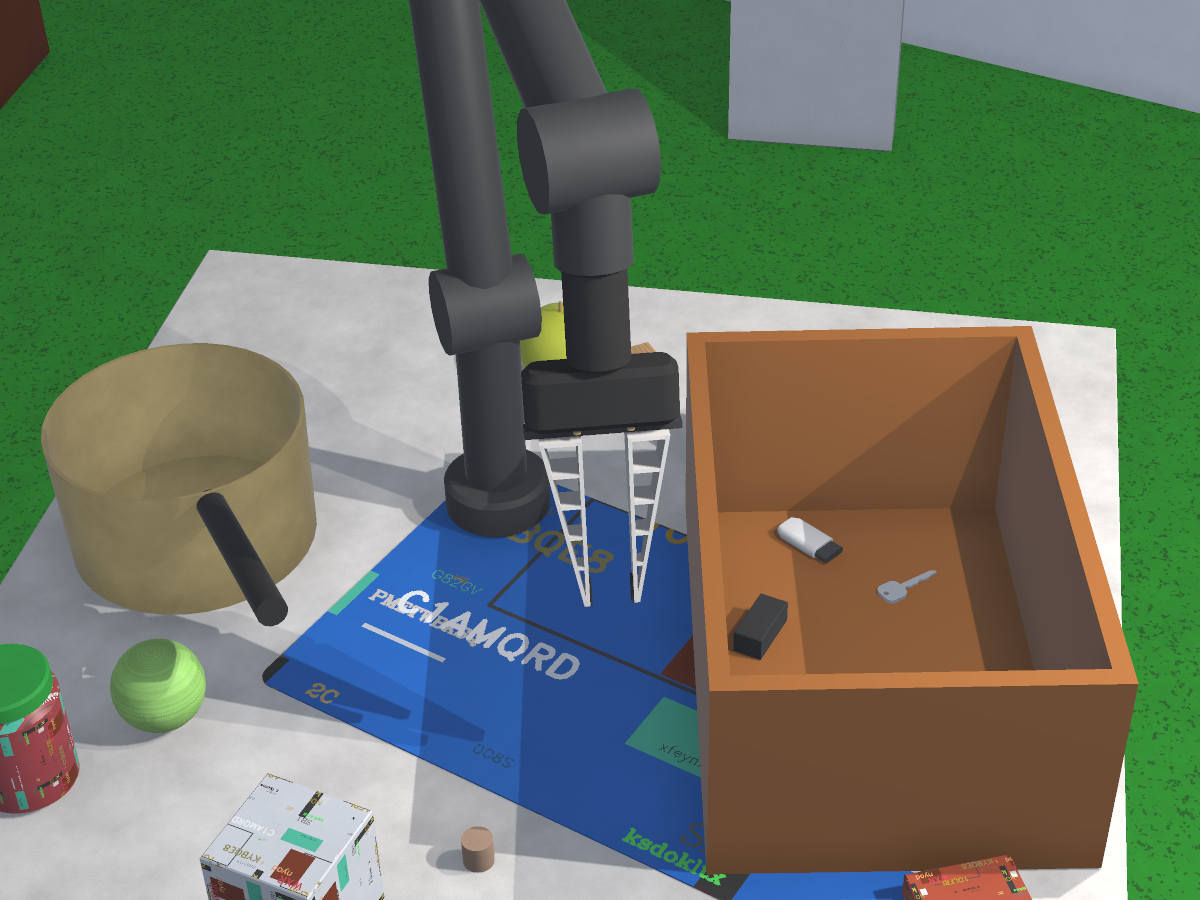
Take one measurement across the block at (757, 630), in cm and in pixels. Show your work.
Actual span ≈ 5.1 cm
Opposite edges: (742, 653), (778, 599)
Span in the image = √((778 − 742)² + (653 − 599)²) = 65 px
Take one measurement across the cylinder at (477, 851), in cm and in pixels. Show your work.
Actual span ≈ 2.9 cm
Opposite edges: (475, 827), (480, 872)
Span in the image = √((480 − 475)² + (872 − 827)²) = 45 px
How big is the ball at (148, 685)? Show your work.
Actual span ≈ 6.5 cm
Opposite edges: (110, 685), (205, 685)
Span in the image = 205 − 110 = 95 px
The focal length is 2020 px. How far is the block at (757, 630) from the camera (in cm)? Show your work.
Depth = focal length × actual span ÷ span in the image = 2020 × 5.1 ÷ 65 = 158.5 cm
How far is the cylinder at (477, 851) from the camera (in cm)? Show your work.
Depth = focal length × actual span ÷ span in the image = 2020 × 2.9 ÷ 45 = 130.2 cm
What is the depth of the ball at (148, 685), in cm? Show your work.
Depth = focal length × actual span ÷ span in the image = 2020 × 6.5 ÷ 95 = 138.2 cm
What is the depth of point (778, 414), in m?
1.559
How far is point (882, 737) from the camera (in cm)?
125.4
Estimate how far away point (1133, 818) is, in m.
2.398
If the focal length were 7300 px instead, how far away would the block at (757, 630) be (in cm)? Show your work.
Depth = focal length × actual span ÷ span in the image = 7300 × 5.1 ÷ 65 = 572.8 cm
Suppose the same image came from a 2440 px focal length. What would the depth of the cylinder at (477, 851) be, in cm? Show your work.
Depth = focal length × actual span ÷ span in the image = 2440 × 2.9 ÷ 45 = 157.2 cm
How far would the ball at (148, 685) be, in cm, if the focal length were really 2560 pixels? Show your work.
Depth = focal length × actual span ÷ span in the image = 2560 × 6.5 ÷ 95 = 175.2 cm
